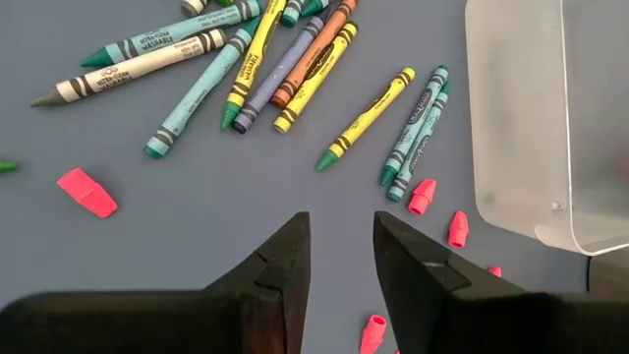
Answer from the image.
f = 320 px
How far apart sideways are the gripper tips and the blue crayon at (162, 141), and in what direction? left by 0.083 m
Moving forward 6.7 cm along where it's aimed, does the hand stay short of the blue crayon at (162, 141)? no
